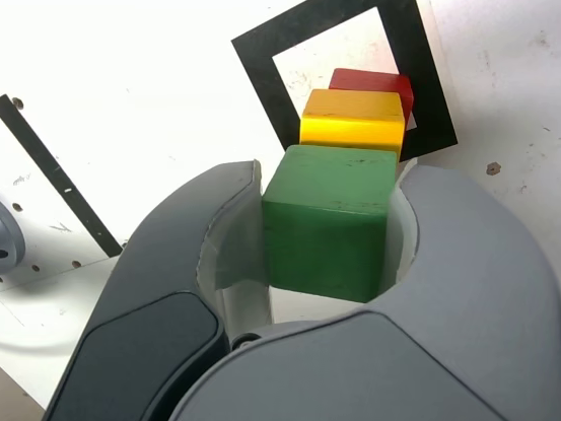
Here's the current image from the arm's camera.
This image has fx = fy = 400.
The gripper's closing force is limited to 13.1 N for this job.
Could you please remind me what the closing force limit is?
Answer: 13.1 N
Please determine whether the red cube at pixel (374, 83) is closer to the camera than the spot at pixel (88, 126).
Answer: yes
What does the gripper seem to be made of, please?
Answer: The gripper seems to be made mostly of grey plastic.
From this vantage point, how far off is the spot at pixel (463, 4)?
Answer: about 19.6 centimetres
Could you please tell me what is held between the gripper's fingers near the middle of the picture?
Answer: A green block
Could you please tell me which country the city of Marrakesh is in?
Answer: Marrakesh is in Morocco.
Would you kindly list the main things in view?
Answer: In view are a grey gripper, green, yellow and red blocks, a black square outline and a black strip on a white surface.
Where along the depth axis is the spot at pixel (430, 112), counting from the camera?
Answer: about 22.7 centimetres
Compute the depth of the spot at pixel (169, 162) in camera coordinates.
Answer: about 27.7 centimetres
